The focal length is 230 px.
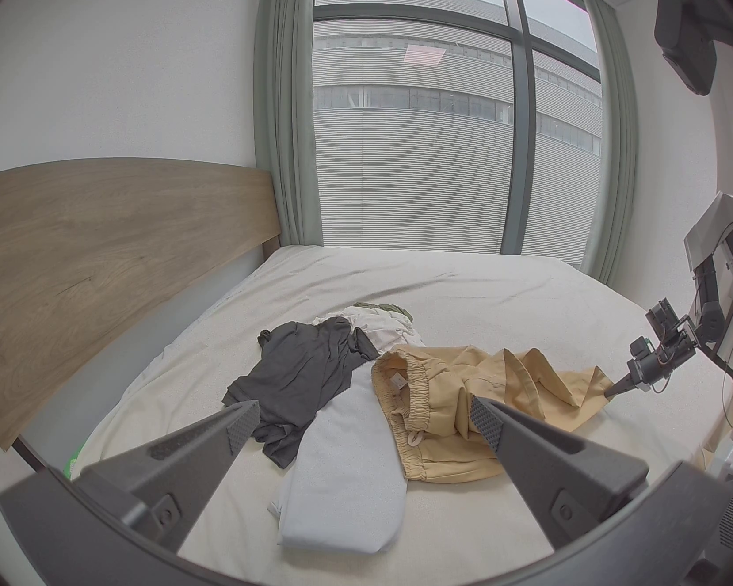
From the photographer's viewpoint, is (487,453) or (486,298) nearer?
(487,453)

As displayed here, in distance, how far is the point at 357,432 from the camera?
1.072ft

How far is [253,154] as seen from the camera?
1.12 metres

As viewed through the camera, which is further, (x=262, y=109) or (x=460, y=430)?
(x=262, y=109)

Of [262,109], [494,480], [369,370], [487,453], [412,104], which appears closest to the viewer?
[494,480]

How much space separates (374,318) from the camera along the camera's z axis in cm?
56.6

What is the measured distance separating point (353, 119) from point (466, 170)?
0.82 meters

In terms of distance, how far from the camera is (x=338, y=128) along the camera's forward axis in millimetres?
1251

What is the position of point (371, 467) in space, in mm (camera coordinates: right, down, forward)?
(8, 242, 273)

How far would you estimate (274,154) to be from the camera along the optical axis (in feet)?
3.74

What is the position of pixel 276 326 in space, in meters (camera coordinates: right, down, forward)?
(-0.246, 0.093, 0.597)

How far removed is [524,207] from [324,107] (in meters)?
1.48

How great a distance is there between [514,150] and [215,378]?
198.4 cm

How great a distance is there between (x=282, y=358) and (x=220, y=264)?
1.791ft

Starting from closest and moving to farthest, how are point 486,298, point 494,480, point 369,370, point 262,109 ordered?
point 494,480
point 369,370
point 486,298
point 262,109

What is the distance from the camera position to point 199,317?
1.950 feet

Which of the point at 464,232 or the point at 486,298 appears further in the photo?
the point at 464,232

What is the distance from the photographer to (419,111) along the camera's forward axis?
1.21m

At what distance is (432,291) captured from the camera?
82.5 centimetres

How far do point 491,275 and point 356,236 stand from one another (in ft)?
2.95

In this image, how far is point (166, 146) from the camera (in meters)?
0.49

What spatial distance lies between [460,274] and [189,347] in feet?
3.41

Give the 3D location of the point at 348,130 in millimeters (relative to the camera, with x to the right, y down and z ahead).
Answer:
(-111, -1029, 1259)
